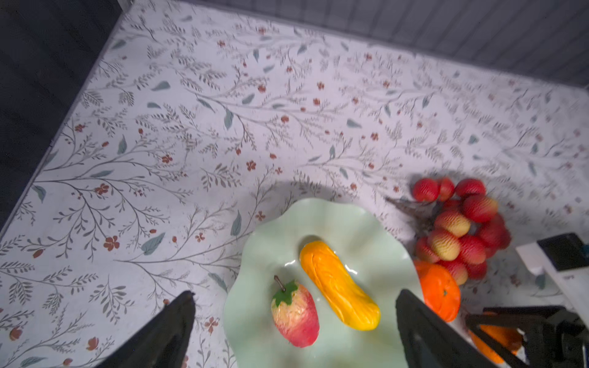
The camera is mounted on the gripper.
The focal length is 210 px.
Is the elongated yellow-orange fruit at (x=339, y=284) located on the left relative to the gripper in this image?
A: Yes B: No

B: No

vertical distance from gripper axis to the red-green strawberry-like fruit at (x=294, y=313) (gripper frame)?
A: up by 13.5 cm B: down by 13.5 cm

B: down by 13.5 cm

am i left of the pale green fruit bowl at (x=376, y=223)
A: No B: Yes

B: Yes

what sideways move puts the gripper in line with the red-green strawberry-like fruit at (x=294, y=313)?

Right by 0.2 cm.

What's the remaining forward stroke to the pale green fruit bowl at (x=376, y=223)?
A: 8.3 cm B: 31.9 cm C: 16.2 cm

C: 16.2 cm

